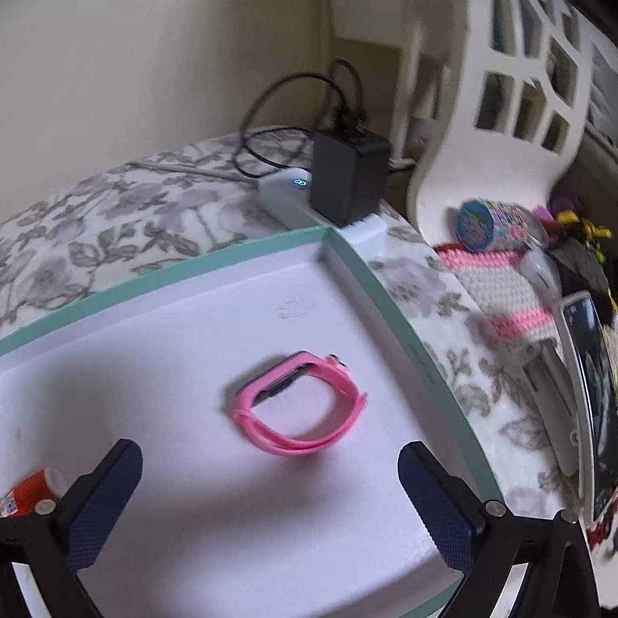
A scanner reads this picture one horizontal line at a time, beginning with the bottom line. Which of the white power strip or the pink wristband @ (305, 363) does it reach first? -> The pink wristband
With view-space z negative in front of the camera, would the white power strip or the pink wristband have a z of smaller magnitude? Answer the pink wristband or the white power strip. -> The pink wristband
